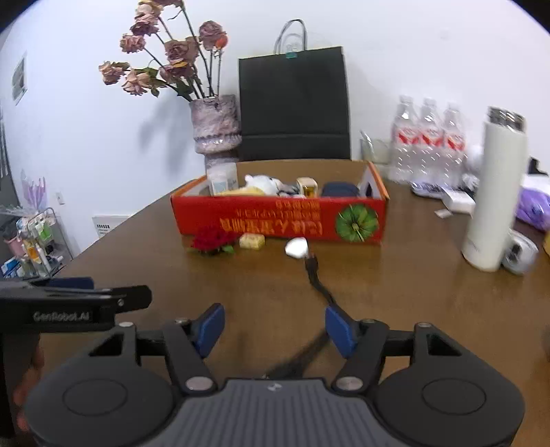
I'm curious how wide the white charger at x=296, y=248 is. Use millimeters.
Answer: 31 mm
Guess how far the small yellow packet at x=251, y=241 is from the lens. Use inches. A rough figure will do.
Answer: 14 in
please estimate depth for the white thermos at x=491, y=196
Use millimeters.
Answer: 222 mm
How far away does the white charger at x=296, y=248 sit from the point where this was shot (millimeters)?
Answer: 330 mm
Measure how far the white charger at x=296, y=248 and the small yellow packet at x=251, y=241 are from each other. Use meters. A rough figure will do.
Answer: 0.07 m
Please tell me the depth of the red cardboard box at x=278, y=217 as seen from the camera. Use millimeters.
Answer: 351 mm
